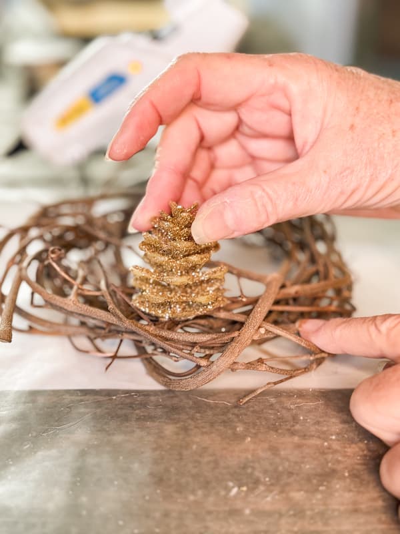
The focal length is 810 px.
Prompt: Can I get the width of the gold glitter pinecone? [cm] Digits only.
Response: 4.1

